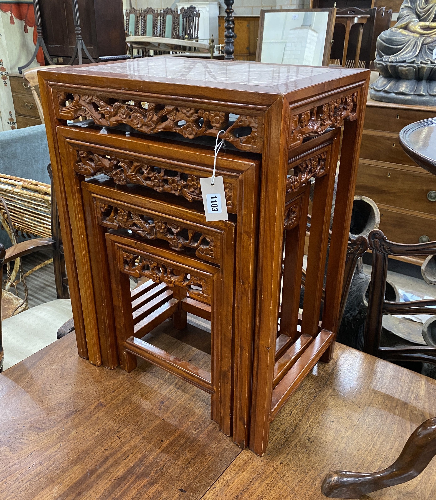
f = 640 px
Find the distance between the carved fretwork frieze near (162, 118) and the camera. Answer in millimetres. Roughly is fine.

1117mm

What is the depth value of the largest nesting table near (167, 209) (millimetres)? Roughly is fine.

1158mm

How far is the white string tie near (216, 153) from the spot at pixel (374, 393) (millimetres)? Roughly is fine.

684mm

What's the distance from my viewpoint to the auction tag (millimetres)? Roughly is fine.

1064mm

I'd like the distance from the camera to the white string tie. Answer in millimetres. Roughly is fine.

1038mm

